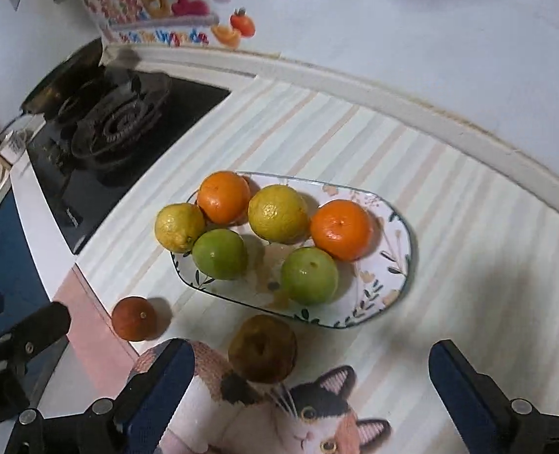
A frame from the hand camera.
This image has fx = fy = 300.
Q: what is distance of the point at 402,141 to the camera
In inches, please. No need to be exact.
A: That's 15 inches.
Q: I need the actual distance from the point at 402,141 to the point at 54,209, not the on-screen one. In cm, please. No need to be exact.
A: roughly 65 centimeters
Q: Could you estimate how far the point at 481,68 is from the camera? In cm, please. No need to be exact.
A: Somewhere near 26 centimeters.
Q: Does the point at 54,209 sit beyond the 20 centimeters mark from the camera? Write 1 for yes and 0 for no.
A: 1
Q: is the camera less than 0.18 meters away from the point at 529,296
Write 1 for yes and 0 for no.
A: 0
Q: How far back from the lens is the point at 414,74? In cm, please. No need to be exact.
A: That's 34 centimeters.
